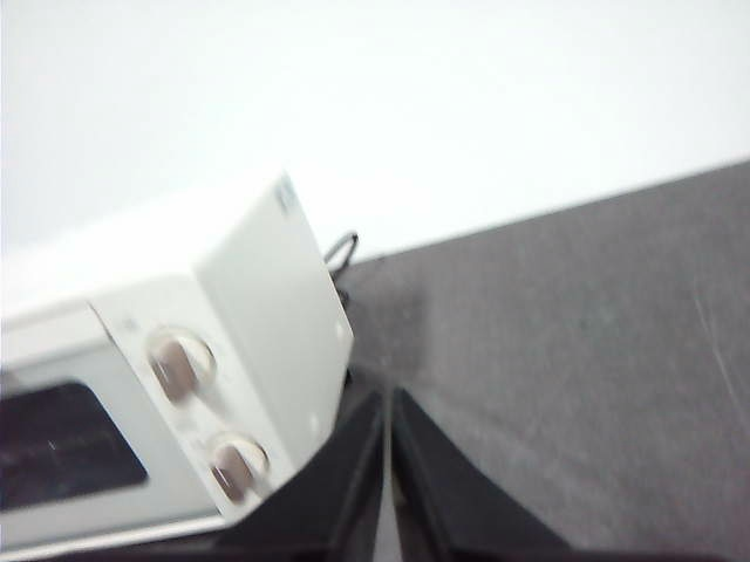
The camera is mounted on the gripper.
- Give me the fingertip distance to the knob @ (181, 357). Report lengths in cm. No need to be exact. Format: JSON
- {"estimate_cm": 19}
